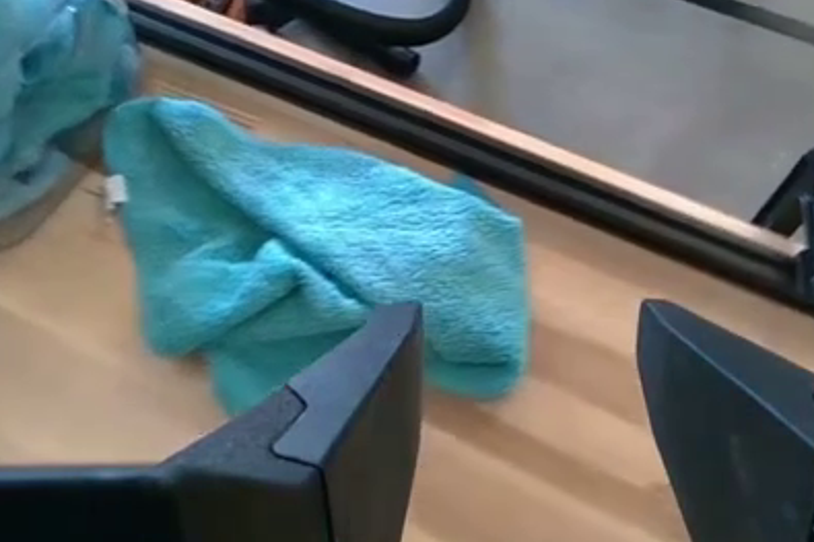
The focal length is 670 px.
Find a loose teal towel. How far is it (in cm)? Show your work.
Location: (312, 262)
Endpoints: (133, 257), (522, 236)
Apparent size = √((522 − 133)² + (257 − 236)²) = 390 px
Physical size ≈ 21.4 cm
Distance = focal length × physical size ÷ apparent size = 670 × 21.4 ÷ 390 = 36.8 cm
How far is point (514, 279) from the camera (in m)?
0.351
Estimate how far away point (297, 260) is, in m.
0.322
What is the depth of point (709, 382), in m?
0.081
